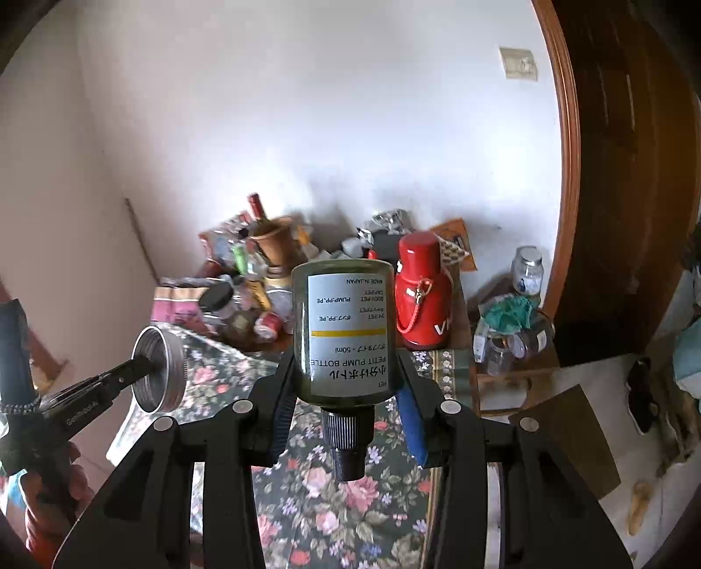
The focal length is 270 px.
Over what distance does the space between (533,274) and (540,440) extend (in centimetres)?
75.0

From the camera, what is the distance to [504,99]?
1.439ft

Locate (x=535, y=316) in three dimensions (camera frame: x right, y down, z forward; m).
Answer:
(0.544, 0.076, 0.616)

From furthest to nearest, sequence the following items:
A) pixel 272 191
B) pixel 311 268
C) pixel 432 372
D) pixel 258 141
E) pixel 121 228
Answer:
1. pixel 121 228
2. pixel 272 191
3. pixel 258 141
4. pixel 432 372
5. pixel 311 268

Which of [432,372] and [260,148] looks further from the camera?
[260,148]

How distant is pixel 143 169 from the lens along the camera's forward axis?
2.373ft

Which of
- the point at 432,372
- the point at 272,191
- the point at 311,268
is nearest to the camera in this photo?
the point at 311,268

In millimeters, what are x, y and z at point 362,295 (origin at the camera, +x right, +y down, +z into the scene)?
(7, 2, 95)

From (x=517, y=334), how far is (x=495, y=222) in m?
0.312

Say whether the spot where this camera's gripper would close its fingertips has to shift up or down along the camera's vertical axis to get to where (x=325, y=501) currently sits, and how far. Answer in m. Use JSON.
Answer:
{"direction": "down", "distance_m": 0.256}

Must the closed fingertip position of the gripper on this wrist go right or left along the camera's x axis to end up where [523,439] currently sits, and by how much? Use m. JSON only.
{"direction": "right", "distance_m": 0.051}

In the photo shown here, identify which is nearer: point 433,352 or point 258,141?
point 433,352

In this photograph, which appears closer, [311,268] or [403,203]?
[311,268]

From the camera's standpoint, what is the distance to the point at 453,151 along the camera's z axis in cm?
56.5

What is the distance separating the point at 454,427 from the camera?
2.54 inches

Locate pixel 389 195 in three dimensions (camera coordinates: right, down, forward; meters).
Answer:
(0.123, -0.247, 0.674)

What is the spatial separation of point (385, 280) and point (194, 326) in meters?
0.627

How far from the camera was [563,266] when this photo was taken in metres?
0.648

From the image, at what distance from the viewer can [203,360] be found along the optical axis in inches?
22.07

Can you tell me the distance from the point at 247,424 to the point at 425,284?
14.29 inches

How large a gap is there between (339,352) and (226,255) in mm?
850

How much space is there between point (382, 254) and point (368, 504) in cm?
39.6

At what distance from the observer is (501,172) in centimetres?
56.3

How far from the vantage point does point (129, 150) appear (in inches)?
26.69

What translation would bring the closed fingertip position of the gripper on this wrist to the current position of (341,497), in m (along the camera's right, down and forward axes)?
(-0.003, 0.247, 0.159)

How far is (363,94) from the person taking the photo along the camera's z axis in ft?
1.708

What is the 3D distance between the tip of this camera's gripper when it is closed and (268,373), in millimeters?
431
